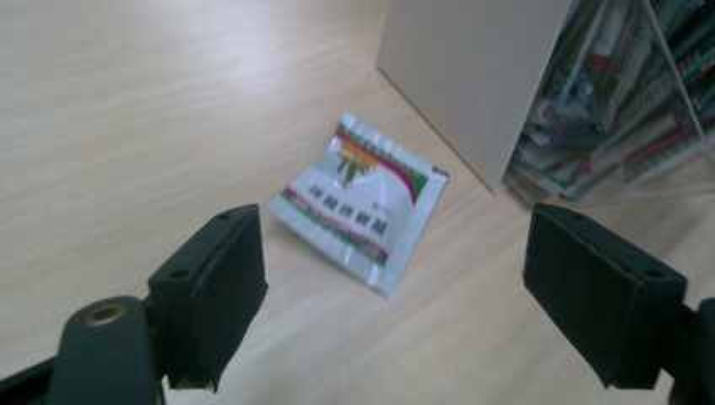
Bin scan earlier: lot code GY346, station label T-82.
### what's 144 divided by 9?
144 divided by 9 is 16.

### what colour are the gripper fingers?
Black

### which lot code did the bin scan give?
The bin scan gave lot code GY346.

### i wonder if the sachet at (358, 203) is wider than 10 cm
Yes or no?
No

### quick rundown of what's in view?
A small printed packet on a light wood-look surface, a box holding more packets, and two black gripper fingers.

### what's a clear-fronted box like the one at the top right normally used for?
It's normally used to store small items while keeping them visible.

